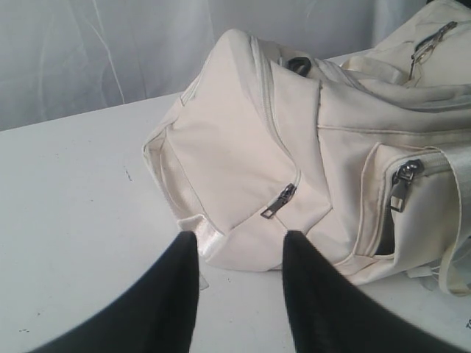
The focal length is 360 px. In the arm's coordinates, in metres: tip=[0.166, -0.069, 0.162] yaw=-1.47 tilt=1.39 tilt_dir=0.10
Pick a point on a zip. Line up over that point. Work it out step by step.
Zip: at (262, 65)
Spot straight below the gripper: below the image
Offset right in the image ≈ 0.020 m
Offset up in the image ≈ 0.196 m
Image right, in the arm's axes = (cos(yaw), sin(yaw)) = (cos(-1.47), sin(-1.47)) = (0.101, -0.995)
Image up, in the arm's axes = (-sin(yaw), cos(yaw)) = (0.995, 0.101)
Move = offset right × image right + offset up × image up = 0.020 × (0.101, -0.995) + 0.196 × (0.995, 0.101) = (0.197, 0.000) m
Goal = tip + move = (0.166, -0.069) + (0.197, 0.000) = (0.363, -0.069) m
Distance to move = √(0.197² + 0.000²) = 0.197 m
Already lined up (within 0.02 m)? 0.197 ≥ 0.02, so no
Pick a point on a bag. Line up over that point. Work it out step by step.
Bag: at (349, 156)
Spot straight below the gripper: below the image
Offset right in the image ≈ 0.076 m
Offset up in the image ≈ 0.130 m
Image right, in the arm's axes = (cos(yaw), sin(yaw)) = (cos(-1.47), sin(-1.47)) = (0.101, -0.995)
Image up, in the arm's axes = (-sin(yaw), cos(yaw)) = (0.995, 0.101)
Move = offset right × image right + offset up × image up = 0.076 × (0.101, -0.995) + 0.130 × (0.995, 0.101) = (0.137, -0.062) m
Goal = tip + move = (0.166, -0.069) + (0.137, -0.062) = (0.303, -0.131) m
Distance to move = √(0.137² + (-0.062)²) = 0.150 m
Already lined up (within 0.02 m)? 0.150 ≥ 0.02, so no
